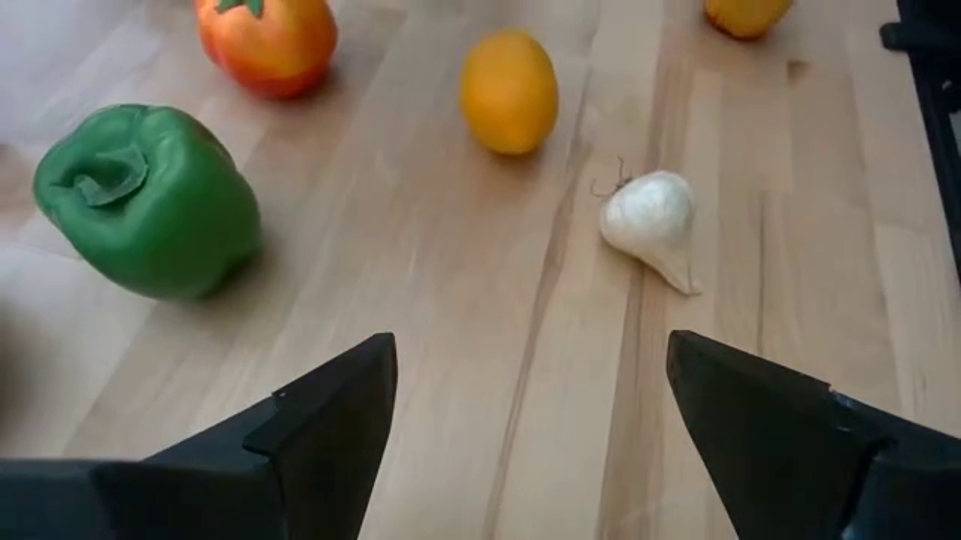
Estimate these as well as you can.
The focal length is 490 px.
Would the gripper be moving toward the small white garlic bulb seen at (649, 210) if it traveled left?
a) Yes
b) No
b
From the green pepper seen at (141, 189), in which camera directions and by how much does the small white garlic bulb seen at (649, 210) lie? Left/right, up/down, forward/back please.
a) 21.5 centimeters to the right, then 0.2 centimeters down, then 4.8 centimeters forward
b) 21.5 centimeters to the left, then 0.2 centimeters down, then 4.8 centimeters forward
a
In the image, is the small white garlic bulb seen at (649, 210) up or down from the bright yellow lemon seen at (508, 81)?
a) up
b) down
b
Find the green pepper seen at (141, 189) in the image. Is the bright yellow lemon seen at (508, 81) to the right or left of it?
a) left
b) right
b
